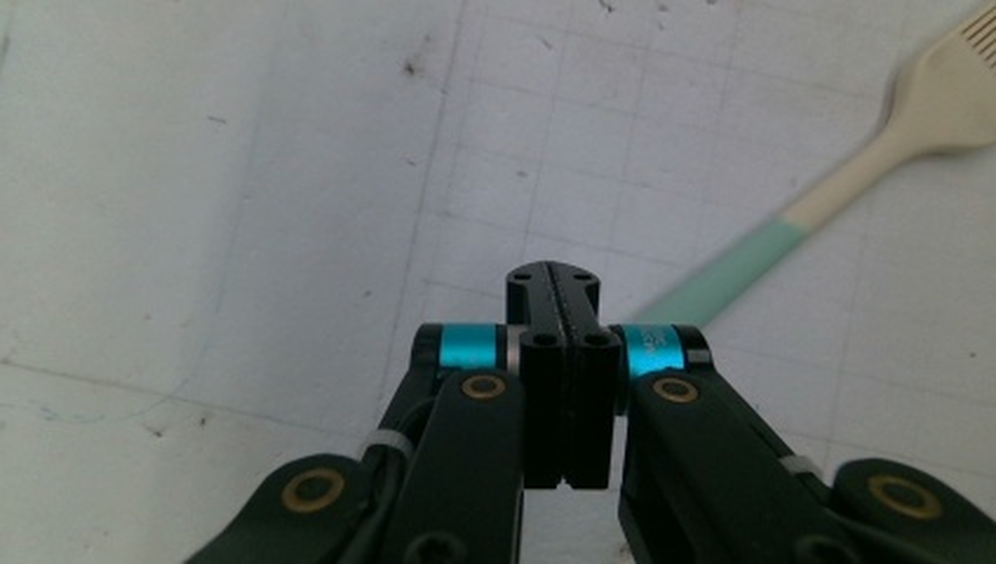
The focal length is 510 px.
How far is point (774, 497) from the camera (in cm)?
5.2
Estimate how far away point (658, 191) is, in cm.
14.4
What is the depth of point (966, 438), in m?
0.143
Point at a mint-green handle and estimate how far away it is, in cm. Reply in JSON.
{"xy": [717, 283], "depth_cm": 14.2}
